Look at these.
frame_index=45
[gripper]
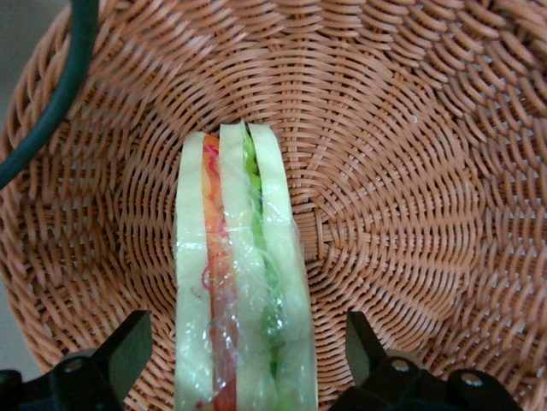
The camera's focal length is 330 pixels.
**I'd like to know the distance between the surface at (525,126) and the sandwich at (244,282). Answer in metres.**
0.150

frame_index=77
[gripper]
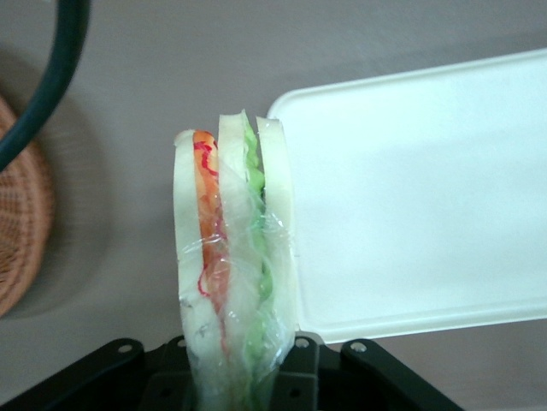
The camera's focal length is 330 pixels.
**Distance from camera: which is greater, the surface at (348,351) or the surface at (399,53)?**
surface at (399,53)

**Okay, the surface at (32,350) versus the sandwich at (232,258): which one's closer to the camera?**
sandwich at (232,258)

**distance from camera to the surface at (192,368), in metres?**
0.099

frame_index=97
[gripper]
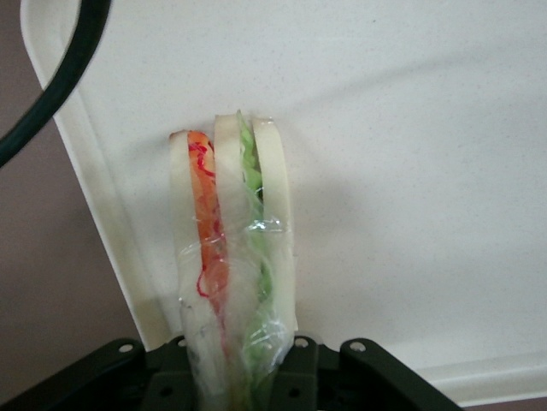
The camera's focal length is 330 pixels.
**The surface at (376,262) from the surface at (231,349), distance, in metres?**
0.103

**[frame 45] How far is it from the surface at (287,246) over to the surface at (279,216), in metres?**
0.014

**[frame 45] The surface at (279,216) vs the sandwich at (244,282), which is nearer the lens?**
sandwich at (244,282)

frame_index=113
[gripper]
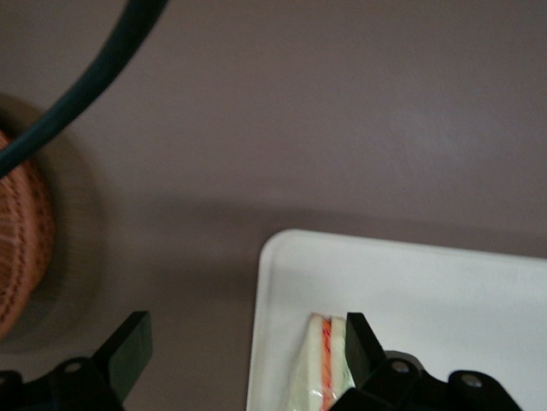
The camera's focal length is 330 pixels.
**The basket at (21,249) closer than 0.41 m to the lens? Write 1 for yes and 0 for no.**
1

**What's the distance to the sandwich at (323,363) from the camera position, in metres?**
0.296

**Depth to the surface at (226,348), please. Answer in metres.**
0.346

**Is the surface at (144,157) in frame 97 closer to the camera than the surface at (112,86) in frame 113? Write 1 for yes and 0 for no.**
1

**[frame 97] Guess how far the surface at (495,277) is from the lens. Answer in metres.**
0.173

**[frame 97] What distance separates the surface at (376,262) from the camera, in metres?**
0.176

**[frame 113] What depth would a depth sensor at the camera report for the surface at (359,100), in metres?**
0.296

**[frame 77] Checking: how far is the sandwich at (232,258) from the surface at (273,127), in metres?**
0.054

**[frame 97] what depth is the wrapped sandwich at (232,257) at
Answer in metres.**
0.111

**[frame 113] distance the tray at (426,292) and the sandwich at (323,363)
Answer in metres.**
0.116

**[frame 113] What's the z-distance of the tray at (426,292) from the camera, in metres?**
0.307

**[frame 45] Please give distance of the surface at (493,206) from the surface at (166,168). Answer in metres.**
0.187

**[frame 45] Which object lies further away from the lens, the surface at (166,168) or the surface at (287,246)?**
surface at (166,168)

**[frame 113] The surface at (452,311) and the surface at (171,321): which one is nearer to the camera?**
surface at (452,311)

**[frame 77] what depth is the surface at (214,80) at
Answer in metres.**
0.316

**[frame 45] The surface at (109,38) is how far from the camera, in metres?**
0.151

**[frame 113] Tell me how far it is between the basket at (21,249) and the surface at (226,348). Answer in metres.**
0.216

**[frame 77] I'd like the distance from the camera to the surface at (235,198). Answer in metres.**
0.111

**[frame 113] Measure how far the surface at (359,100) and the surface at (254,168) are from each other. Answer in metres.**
0.114

